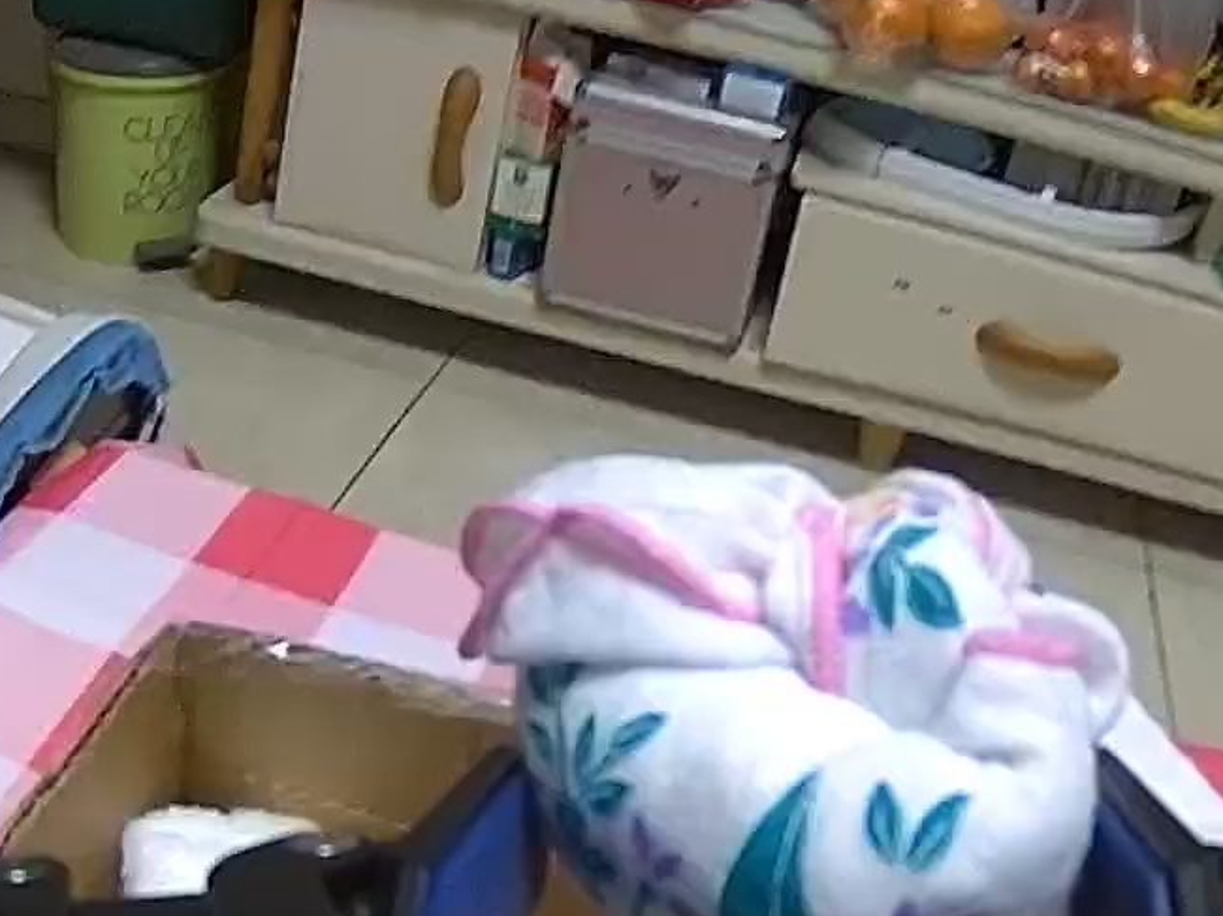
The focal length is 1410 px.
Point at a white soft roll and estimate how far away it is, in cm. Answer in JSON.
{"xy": [811, 730], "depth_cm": 12.0}
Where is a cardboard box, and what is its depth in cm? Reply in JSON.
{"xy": [226, 723], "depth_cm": 26.5}
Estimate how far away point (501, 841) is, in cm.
12.3
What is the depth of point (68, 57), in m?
1.332
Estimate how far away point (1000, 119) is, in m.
1.231
